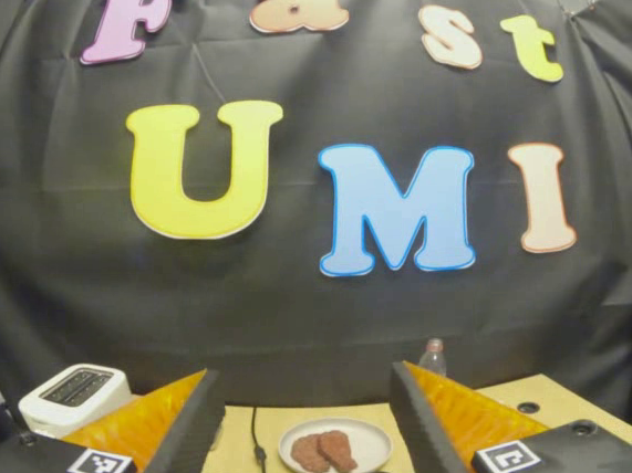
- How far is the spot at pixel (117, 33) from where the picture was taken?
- 69.8 centimeters
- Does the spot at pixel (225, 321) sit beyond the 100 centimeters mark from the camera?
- no
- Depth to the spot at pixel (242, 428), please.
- 64.4 centimeters
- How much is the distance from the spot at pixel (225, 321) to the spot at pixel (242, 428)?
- 27.7 centimeters
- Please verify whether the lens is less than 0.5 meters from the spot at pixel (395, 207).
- no
